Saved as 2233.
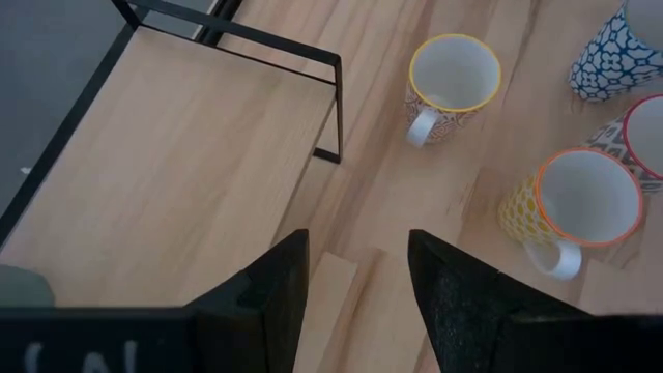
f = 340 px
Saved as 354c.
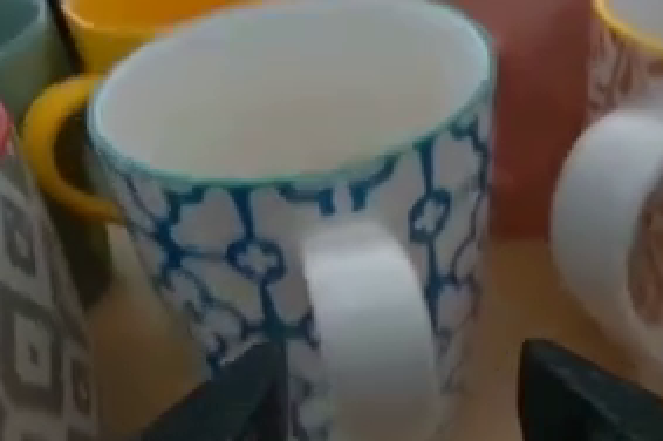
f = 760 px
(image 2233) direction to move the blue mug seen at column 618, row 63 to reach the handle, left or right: left
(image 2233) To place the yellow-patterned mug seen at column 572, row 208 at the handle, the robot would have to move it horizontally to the left in the image.
